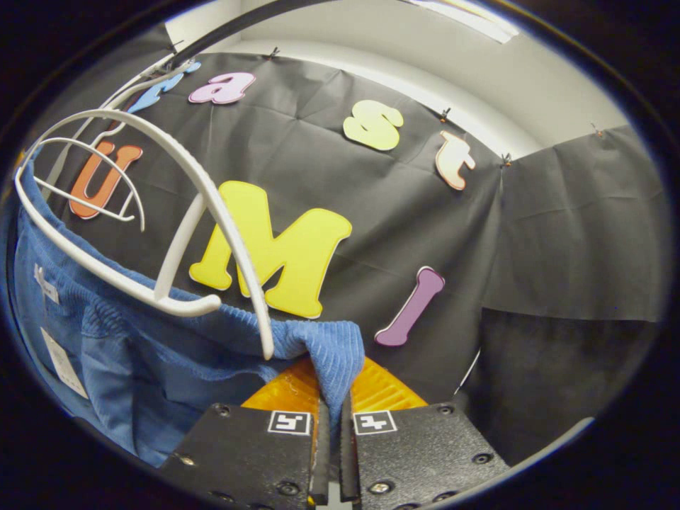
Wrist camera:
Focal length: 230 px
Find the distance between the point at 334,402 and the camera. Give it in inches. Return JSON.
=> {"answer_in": 2.9}
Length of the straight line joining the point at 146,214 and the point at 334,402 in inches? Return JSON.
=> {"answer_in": 23.8}
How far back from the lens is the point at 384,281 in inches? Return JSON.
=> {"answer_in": 23.1}
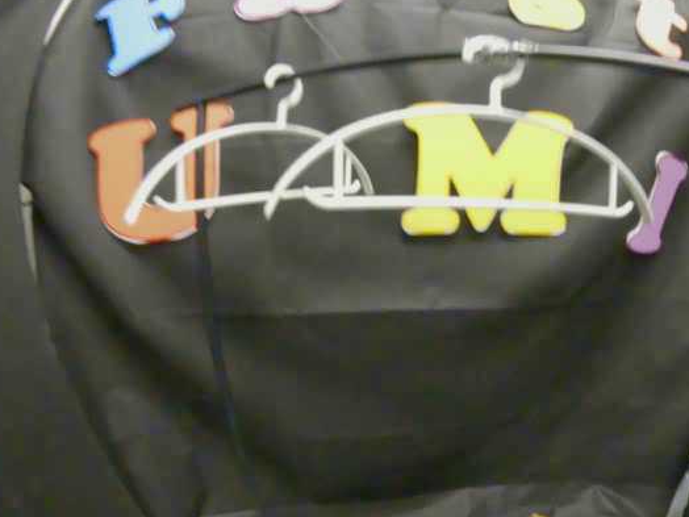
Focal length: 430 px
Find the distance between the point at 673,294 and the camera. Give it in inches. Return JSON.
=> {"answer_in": 29.5}
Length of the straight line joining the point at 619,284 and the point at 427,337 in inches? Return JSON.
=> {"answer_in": 18.3}
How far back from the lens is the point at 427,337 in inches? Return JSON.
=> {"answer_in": 31.7}
